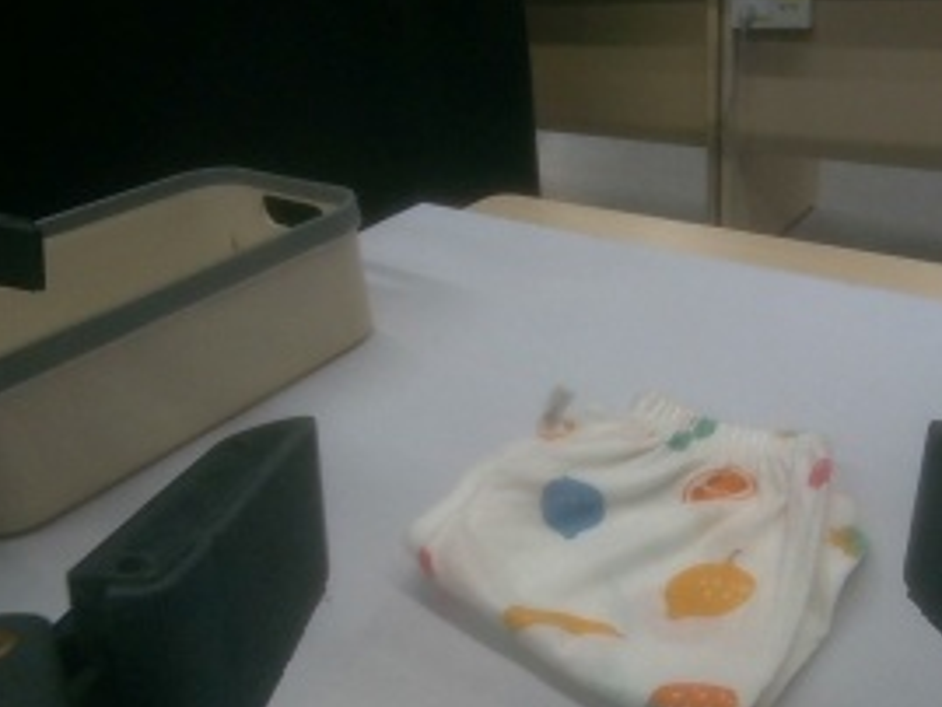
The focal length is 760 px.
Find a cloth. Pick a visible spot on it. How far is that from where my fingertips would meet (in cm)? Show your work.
Where the fingertips would meet: at (605, 450), depth: about 11.2 cm
Cloth: at (646, 537), depth: about 30.5 cm
Ahead = object depth - fingertip depth = 30.5 - 11.2 = 19.3 cm
Right of the fingertips: about 3.2 cm
Down from the fingertips: about 4.6 cm
Distance = sqrt(ahead^2 + right^2 + down^2) = sqrt(19.3^2 + 3.2^2 + 4.6^2) = 20.1 cm
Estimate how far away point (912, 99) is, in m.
1.48
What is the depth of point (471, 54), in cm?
133.3
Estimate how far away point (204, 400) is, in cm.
41.2
